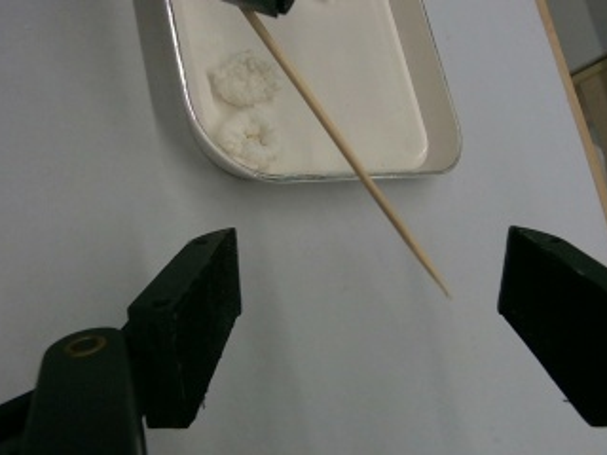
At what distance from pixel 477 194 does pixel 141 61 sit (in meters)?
0.194

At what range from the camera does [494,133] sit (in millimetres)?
276

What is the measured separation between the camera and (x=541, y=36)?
1.220ft

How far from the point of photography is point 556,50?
0.386 m

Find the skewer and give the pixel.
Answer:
[351,156]

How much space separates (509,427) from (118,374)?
22.0cm

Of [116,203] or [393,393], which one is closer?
[116,203]

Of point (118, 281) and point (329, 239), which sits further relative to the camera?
point (329, 239)

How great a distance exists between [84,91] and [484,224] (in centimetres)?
21.3

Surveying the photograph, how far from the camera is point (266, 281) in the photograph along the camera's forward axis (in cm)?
15.6

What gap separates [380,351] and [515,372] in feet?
0.336

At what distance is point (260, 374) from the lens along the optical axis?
145 mm

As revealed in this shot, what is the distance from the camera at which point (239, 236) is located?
155 millimetres

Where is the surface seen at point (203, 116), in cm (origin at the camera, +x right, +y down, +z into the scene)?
(-3.7, -4.1, 15.6)

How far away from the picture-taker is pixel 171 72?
0.515 feet

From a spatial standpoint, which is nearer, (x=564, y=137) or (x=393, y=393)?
(x=393, y=393)

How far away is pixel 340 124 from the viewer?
194 mm

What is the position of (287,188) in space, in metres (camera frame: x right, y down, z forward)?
(-0.006, -0.016, 0.172)
